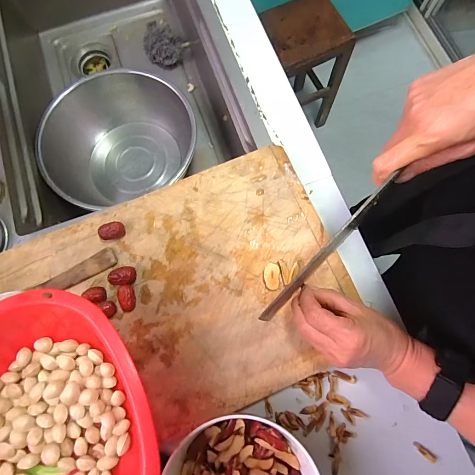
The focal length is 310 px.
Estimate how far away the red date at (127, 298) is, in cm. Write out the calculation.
Edge pixels: (124, 285), (129, 312)
Real size ≈ 3.3 cm
Size in pixels = √((129 - 124)² + (312 - 285)²) = 27 px
Distance = focal length × real size / size in pixels = 310 × 3.3 / 27 = 37.9 cm
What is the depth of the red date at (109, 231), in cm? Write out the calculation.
Edge pixels: (97, 233), (125, 228)
Real size ≈ 3.5 cm
Size in pixels = √((125 - 97)² + (233 - 228)²) = 28 px
Distance = focal length × real size / size in pixels = 310 × 3.5 / 28 = 38.8 cm
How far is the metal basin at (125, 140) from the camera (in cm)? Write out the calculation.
Edge pixels: (35, 140), (196, 140)
Real size ≈ 31.9 cm
Size in pixels = 196 - 35 = 161 px
Distance = focal length × real size / size in pixels = 310 × 31.9 / 161 = 61.4 cm
